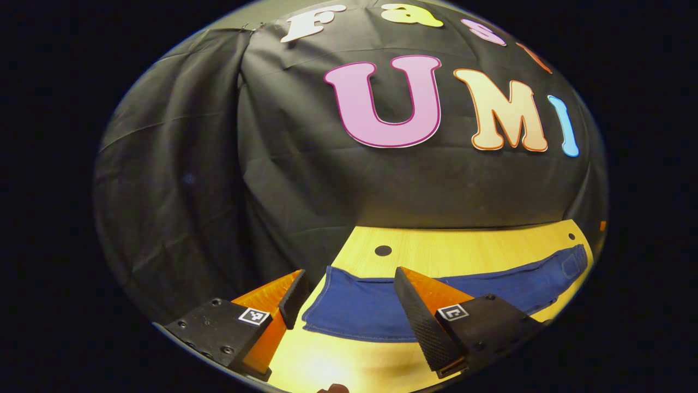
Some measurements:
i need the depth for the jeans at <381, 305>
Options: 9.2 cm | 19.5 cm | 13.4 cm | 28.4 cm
28.4 cm
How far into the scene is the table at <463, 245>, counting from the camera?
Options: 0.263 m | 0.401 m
0.401 m
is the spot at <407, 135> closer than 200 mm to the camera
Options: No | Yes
No
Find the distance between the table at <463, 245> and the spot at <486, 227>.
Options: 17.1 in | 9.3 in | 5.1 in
5.1 in
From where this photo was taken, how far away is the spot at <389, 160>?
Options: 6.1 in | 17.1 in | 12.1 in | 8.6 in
17.1 in
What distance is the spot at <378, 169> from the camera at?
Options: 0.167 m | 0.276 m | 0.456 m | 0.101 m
0.456 m
